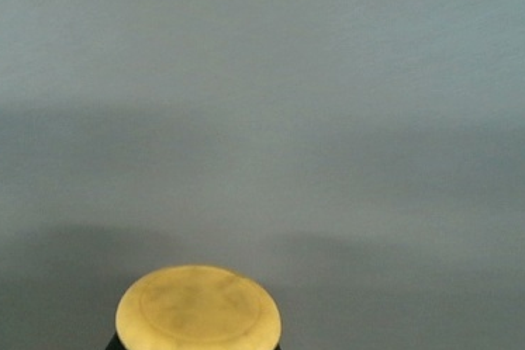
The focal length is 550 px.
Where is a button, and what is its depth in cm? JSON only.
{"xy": [199, 325], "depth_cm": 11.9}
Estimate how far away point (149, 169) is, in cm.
22.0
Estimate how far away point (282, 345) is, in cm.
22.8
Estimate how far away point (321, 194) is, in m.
0.22
